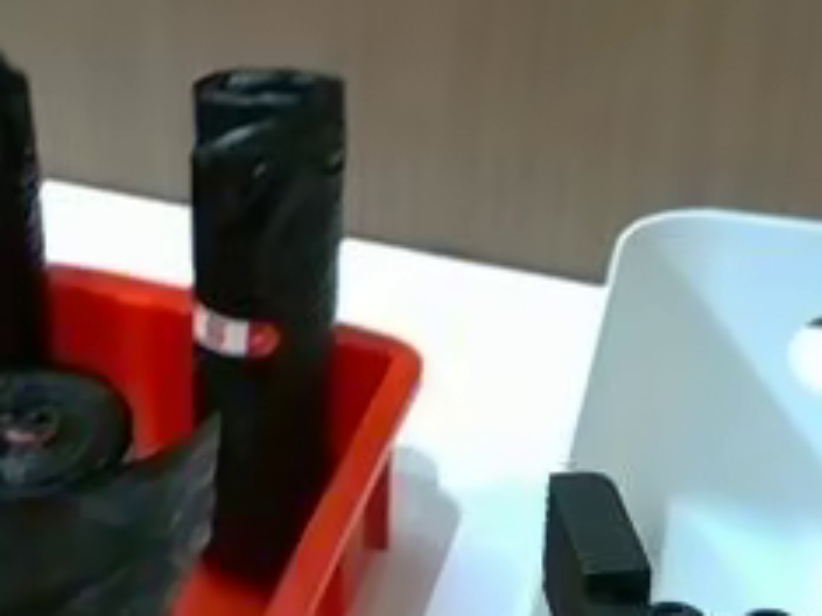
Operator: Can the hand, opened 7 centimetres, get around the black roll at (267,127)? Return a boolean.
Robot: true
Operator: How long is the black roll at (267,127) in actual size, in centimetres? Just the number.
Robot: 16.4
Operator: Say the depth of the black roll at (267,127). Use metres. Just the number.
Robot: 0.392
